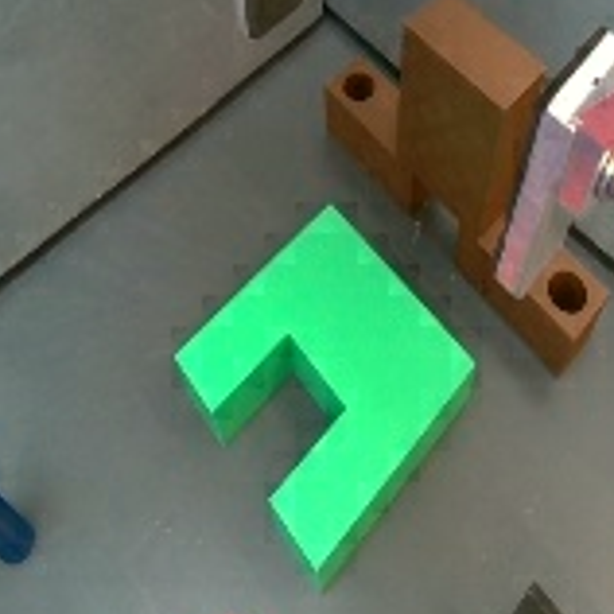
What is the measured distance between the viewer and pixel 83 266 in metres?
0.35

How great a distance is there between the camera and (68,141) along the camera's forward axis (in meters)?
0.35

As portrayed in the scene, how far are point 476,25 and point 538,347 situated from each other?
0.13 m

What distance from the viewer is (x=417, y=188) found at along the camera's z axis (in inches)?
13.35

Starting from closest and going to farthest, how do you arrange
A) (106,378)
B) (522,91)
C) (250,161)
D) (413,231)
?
(522,91) → (106,378) → (413,231) → (250,161)

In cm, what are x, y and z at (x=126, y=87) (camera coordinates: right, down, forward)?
(-10.6, -9.8, 35.9)

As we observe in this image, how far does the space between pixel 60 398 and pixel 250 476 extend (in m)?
0.10

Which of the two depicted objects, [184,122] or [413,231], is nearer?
[413,231]

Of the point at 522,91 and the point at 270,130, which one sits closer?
the point at 522,91

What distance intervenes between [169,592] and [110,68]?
219 mm

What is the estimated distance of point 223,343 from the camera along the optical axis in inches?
11.47

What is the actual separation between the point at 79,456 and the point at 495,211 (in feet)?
0.73

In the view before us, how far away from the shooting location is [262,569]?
0.916 ft

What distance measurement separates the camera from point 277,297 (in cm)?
30.0

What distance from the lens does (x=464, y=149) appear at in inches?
11.07

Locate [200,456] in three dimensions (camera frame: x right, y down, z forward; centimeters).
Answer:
(-5.1, 5.3, 30.1)

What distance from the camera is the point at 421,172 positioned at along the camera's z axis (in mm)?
319

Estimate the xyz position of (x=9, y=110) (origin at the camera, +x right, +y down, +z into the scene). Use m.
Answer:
(-0.160, -0.080, 0.333)

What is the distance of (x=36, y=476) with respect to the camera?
30.3 centimetres

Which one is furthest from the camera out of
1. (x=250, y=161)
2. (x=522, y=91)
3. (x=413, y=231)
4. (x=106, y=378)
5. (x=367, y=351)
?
(x=250, y=161)

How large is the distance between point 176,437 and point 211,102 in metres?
0.17

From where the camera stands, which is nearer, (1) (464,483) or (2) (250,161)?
(1) (464,483)

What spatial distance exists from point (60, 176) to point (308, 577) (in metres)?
0.21
